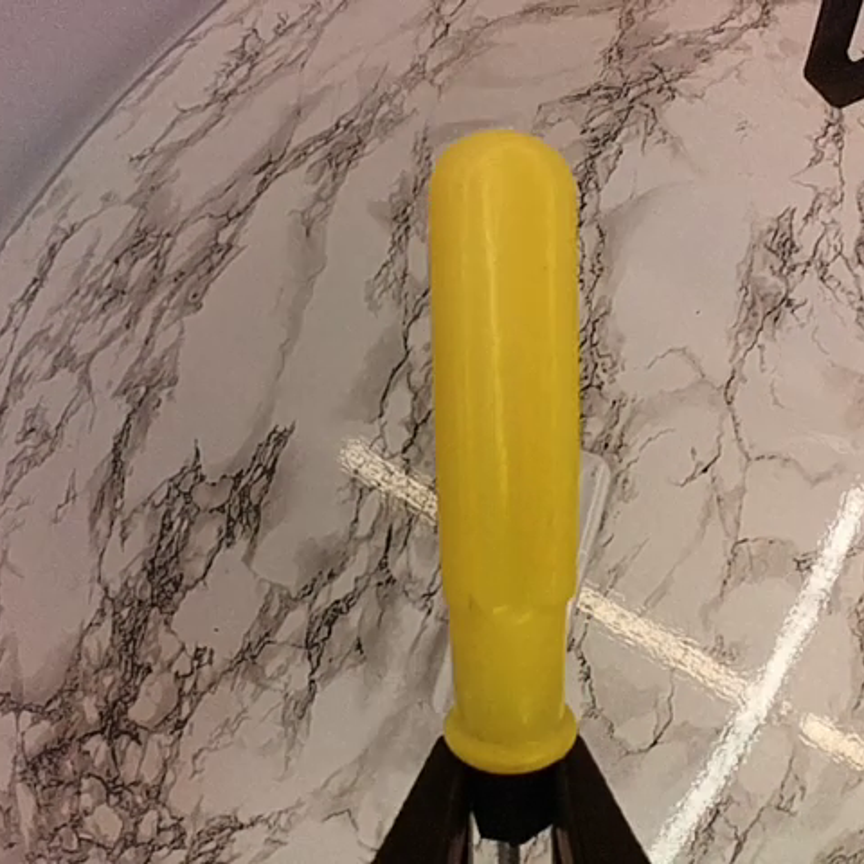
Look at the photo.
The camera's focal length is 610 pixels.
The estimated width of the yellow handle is 1.6 centimetres.
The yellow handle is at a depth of 6.0 centimetres.
